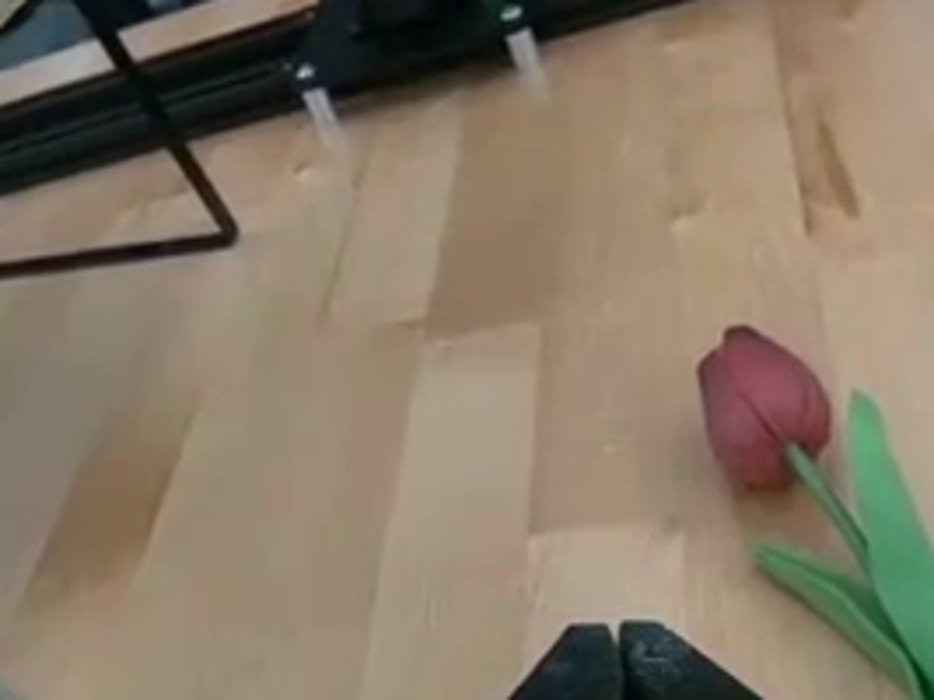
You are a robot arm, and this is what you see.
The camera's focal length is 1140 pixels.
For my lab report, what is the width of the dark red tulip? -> 3.7 centimeters
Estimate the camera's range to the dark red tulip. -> 30.3 centimeters
